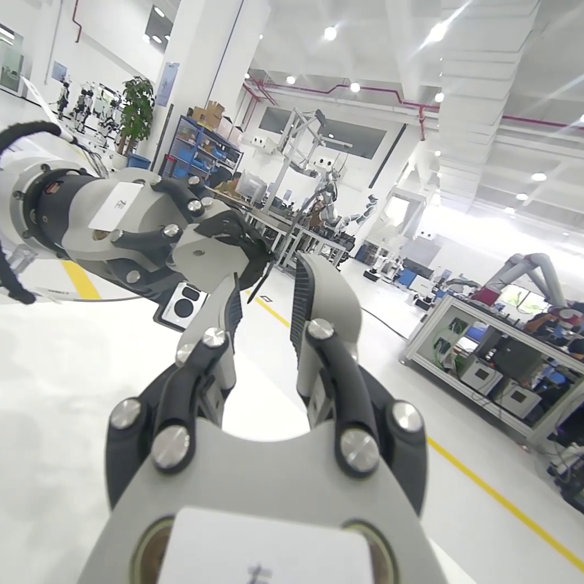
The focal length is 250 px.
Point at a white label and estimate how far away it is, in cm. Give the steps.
Location: (213, 546)
Edges: (168, 545), (367, 545)
Apparent size = 367 - 168 = 199 px
True size: about 3.4 cm
Depth = focal length * true size / apparent size = 250 * 3.4 / 199 = 4.3 cm
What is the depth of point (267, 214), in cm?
420.3
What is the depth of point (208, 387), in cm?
7.5
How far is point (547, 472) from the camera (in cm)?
199.1
